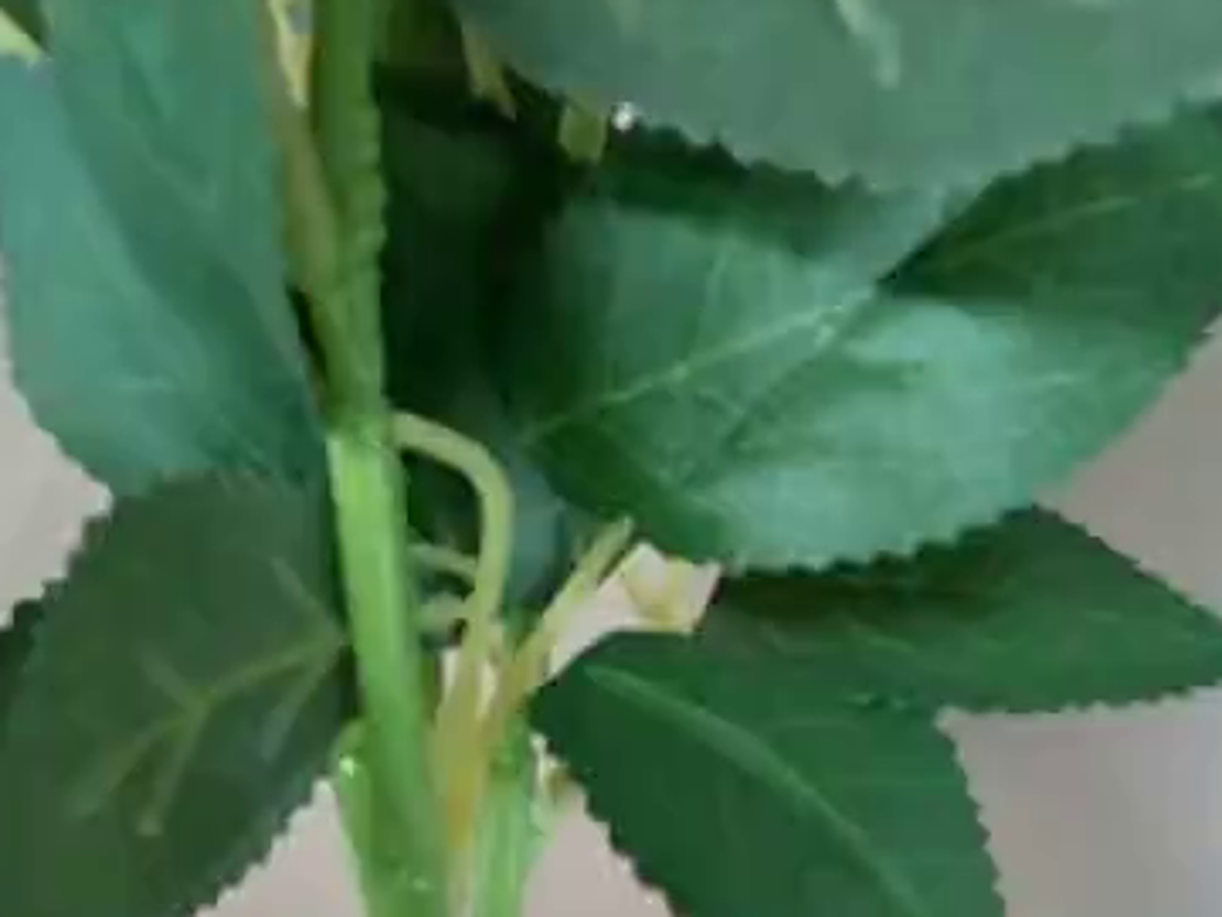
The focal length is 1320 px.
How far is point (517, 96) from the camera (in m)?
0.10
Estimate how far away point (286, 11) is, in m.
0.09
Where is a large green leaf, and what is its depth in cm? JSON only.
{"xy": [728, 378], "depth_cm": 10.4}
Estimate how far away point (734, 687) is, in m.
0.12
